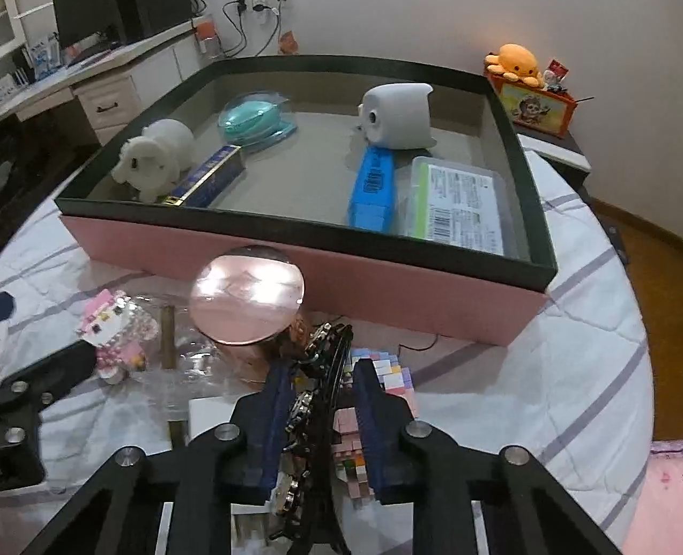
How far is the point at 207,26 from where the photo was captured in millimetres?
944

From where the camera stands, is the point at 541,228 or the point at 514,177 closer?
the point at 541,228

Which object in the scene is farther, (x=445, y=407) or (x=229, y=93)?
(x=229, y=93)

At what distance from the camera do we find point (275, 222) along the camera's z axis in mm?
127

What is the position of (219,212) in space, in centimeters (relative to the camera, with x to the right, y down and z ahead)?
(-5.1, -2.8, 13.0)

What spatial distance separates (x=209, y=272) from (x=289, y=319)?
4.1 centimetres

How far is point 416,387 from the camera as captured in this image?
0.142 metres

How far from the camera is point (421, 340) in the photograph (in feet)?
0.513

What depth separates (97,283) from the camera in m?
0.179

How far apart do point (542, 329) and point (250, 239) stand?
0.517ft

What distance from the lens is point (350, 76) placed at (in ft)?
0.909

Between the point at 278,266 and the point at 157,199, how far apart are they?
151 mm

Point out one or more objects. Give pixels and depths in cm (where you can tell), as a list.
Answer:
- pastel block toy [390,365]: 12.8 cm
- orange plush octopus [513,63]: 79.9 cm
- black jewelled hair clip [320,419]: 10.7 cm
- clear packet [460,199]

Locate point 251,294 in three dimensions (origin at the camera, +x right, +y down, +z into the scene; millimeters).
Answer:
(-33, 6, 120)

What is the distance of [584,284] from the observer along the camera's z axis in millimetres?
174

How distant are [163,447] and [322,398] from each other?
0.084m

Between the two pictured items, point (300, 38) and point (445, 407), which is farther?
point (300, 38)

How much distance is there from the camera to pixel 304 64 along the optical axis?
10.86 inches
